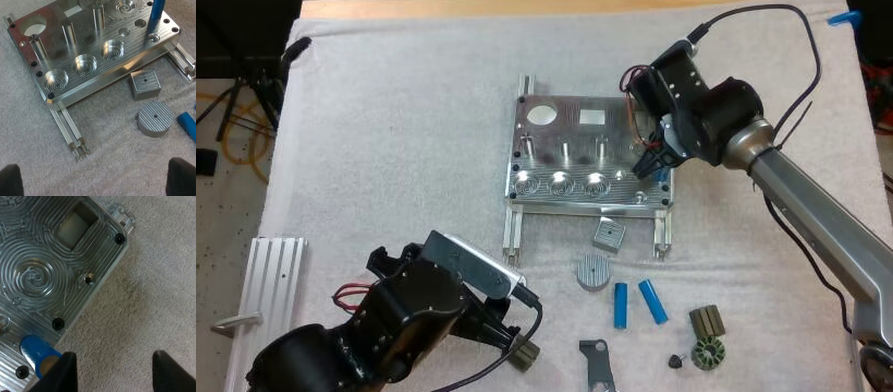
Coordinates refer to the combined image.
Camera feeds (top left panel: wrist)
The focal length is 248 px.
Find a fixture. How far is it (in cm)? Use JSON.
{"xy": [91, 53], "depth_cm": 39.9}
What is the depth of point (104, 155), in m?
0.38
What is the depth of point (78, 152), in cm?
38.1
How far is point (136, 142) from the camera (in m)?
0.39
